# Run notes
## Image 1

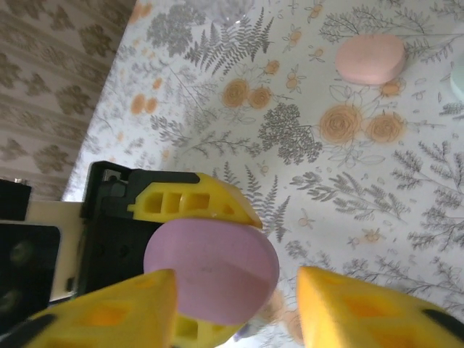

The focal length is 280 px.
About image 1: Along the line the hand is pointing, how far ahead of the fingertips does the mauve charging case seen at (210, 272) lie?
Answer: About 0.7 inches.
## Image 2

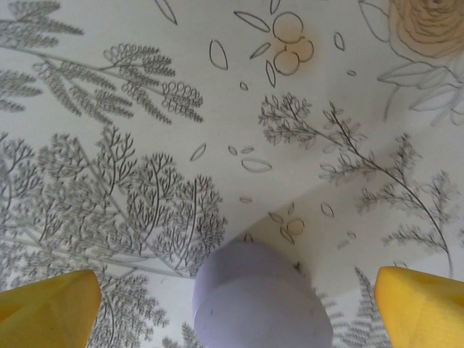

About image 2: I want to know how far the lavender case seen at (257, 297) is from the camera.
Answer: About 3.7 inches from the camera.
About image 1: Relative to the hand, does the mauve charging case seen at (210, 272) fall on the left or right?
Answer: From what I can see, left.
